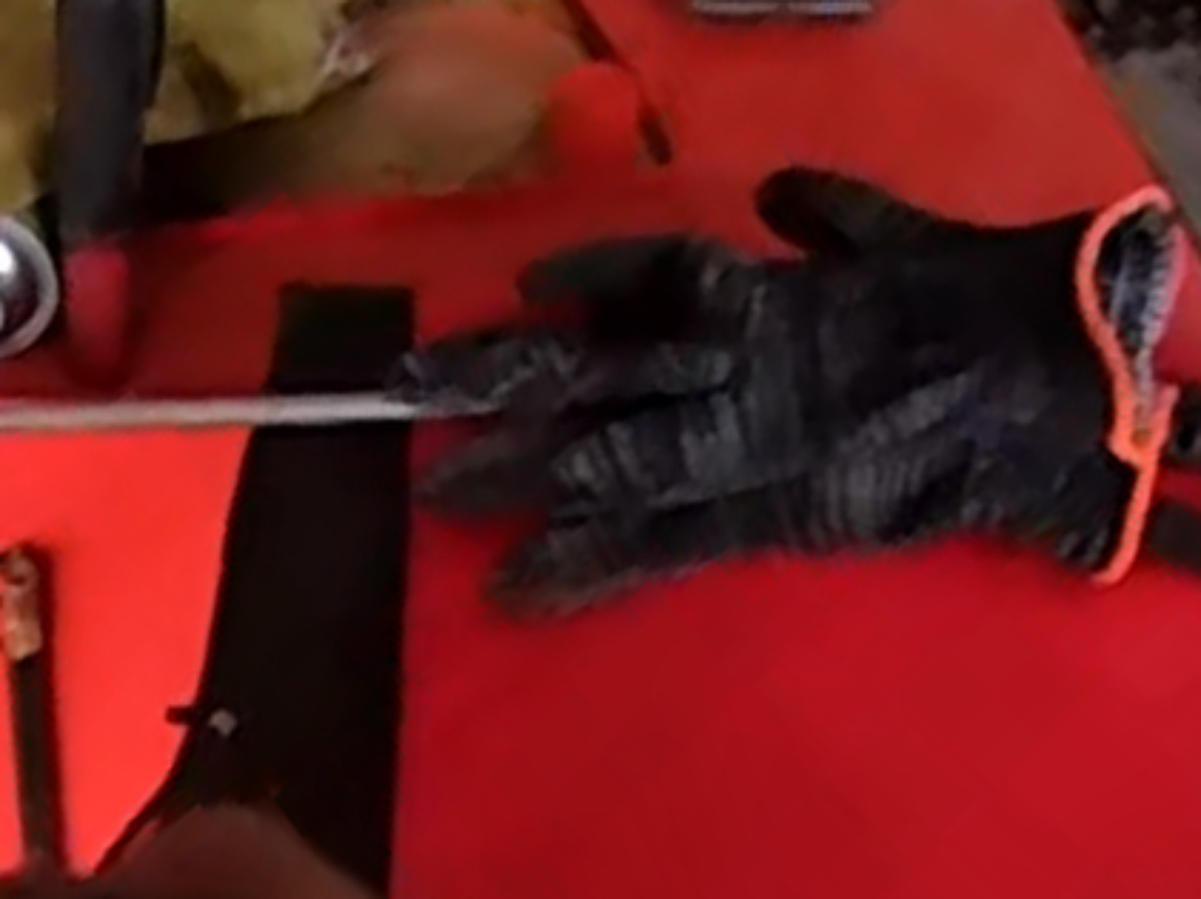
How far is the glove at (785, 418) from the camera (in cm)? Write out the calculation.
Opposite edges: (394, 383), (1160, 343)
True size ≈ 20.2 cm
Size in pixels = √((1160 - 394)² + (383 - 343)²) = 767 px
Focal length ≈ 2260 px
Depth = focal length · true size / size in pixels = 2260 · 20.2 / 767 = 59.5 cm
